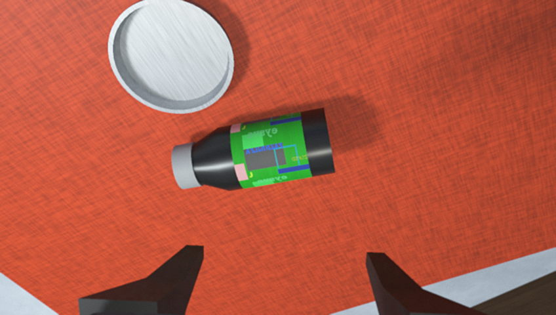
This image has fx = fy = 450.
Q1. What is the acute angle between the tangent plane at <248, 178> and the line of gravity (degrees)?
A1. 83

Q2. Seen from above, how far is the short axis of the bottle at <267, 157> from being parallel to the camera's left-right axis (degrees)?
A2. 79

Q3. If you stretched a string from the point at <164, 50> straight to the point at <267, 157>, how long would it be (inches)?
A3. 4

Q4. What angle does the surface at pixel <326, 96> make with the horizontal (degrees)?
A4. 0

